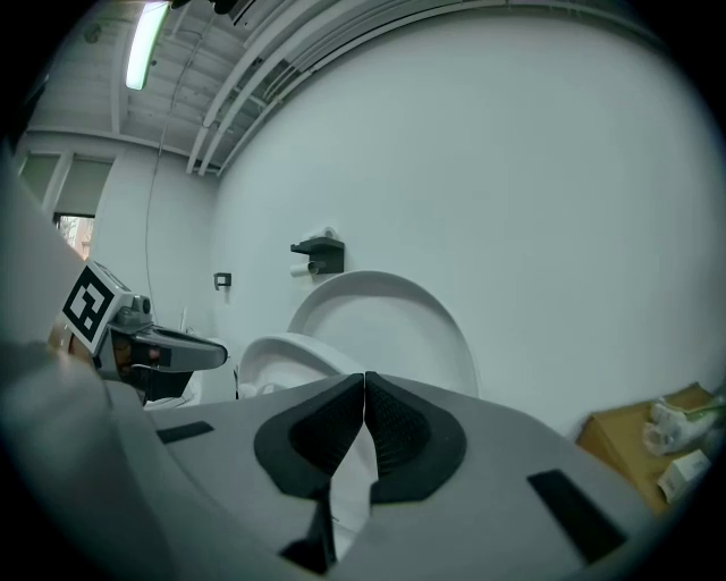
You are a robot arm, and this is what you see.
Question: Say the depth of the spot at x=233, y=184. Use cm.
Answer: 132.0 cm or so.

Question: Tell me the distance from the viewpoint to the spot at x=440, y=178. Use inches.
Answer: It's roughly 15.1 in from the lens.

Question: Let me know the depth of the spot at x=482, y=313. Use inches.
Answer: 13.4 in from the camera.

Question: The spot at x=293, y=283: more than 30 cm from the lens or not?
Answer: Yes.

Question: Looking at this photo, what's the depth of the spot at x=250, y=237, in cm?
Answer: The camera is 95.3 cm from the spot at x=250, y=237.

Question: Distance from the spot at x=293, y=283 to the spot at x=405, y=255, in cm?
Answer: Estimated: 48.0 cm.

